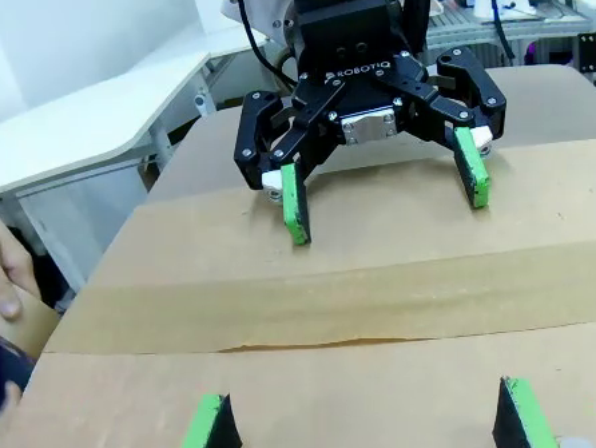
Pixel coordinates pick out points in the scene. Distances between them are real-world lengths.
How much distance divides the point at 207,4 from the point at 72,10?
552 millimetres

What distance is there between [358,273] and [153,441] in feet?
0.38

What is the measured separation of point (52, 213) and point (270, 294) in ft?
5.30

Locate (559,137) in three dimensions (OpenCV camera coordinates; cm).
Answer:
(28.1, -9.8, 46.8)

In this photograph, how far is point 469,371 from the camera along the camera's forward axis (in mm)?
153

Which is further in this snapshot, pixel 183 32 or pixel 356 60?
pixel 183 32

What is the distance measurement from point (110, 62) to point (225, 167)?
1637 millimetres

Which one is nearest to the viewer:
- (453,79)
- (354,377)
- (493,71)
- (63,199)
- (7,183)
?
(354,377)

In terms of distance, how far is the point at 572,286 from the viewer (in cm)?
17.7

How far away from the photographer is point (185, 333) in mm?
211

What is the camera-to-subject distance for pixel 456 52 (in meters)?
0.27

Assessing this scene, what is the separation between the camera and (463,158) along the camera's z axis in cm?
23.3

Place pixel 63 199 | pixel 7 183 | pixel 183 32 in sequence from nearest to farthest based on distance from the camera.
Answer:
pixel 7 183, pixel 63 199, pixel 183 32

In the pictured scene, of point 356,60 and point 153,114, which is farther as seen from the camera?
point 153,114

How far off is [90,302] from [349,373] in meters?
0.16

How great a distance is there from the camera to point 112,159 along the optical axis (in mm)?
813

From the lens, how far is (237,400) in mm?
167

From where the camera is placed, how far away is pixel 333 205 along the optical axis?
26.8cm

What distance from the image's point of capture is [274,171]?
0.25 m

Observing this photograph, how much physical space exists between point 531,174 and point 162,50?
189.5 cm

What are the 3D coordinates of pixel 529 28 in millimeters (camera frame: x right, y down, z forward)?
(737, -643, 1361)

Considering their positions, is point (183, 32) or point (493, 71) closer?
point (493, 71)

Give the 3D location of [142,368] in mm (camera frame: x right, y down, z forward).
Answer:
(-66, 59, 190)
